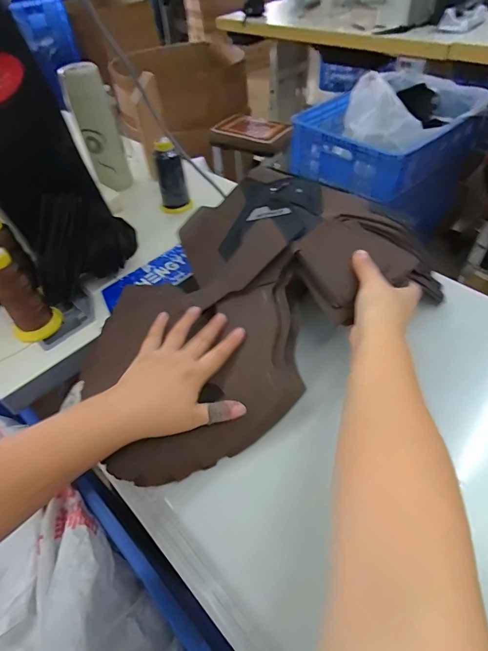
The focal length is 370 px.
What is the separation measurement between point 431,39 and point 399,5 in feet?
0.588

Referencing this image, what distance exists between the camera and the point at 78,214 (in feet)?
1.566

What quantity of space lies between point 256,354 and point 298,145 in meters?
1.001

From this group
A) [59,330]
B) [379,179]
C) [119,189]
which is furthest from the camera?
[379,179]

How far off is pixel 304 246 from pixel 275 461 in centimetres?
24.0

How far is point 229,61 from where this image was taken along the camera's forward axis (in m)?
1.755

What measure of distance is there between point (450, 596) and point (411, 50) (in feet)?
5.622

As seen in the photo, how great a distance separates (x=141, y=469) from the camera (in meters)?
0.371

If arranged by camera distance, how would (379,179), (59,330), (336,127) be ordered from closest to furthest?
1. (59,330)
2. (379,179)
3. (336,127)

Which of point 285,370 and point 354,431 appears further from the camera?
point 285,370

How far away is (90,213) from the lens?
48.7 centimetres

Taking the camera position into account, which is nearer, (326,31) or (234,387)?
(234,387)

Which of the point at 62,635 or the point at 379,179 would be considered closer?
the point at 62,635

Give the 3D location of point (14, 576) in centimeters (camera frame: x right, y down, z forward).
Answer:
(-28.4, 31.1, 45.4)

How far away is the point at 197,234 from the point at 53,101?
25.7 cm

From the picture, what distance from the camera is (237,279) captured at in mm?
448

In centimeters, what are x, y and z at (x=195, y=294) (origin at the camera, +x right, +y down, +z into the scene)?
(-6.0, -3.9, 45.8)

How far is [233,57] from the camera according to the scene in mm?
1754

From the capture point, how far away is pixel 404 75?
1.305 metres

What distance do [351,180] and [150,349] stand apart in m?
0.929

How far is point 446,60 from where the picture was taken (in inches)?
47.82

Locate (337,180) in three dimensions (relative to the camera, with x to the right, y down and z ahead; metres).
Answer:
(0.286, -0.442, 1.116)

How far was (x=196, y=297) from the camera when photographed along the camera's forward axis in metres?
0.455
